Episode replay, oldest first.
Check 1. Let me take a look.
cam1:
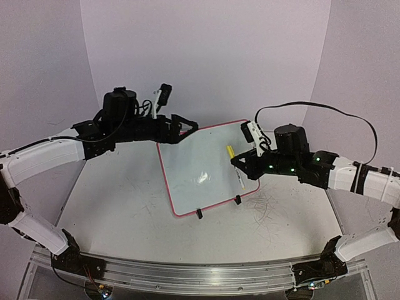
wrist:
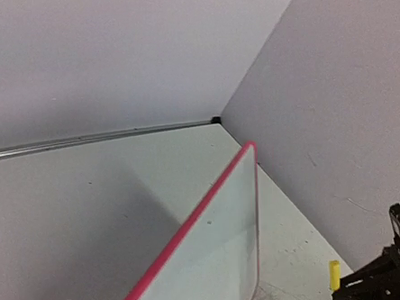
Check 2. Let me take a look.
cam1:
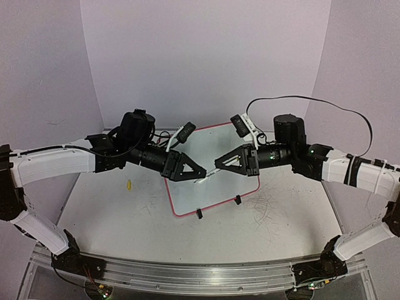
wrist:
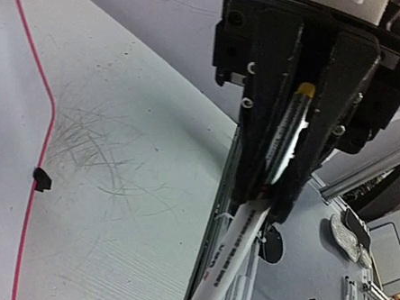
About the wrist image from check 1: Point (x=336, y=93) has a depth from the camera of 70.2 cm.
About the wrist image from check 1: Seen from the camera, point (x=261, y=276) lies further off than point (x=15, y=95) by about 8.8 cm.
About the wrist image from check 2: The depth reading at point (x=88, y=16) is 55.5 cm.
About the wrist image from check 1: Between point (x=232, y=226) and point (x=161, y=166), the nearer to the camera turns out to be point (x=232, y=226).
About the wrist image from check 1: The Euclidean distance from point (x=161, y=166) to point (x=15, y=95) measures 33.9 cm.
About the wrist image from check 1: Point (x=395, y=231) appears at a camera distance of 27.6 cm.
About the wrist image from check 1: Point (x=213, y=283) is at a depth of 29.4 cm.
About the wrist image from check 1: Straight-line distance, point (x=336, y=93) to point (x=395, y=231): 50.0 cm.
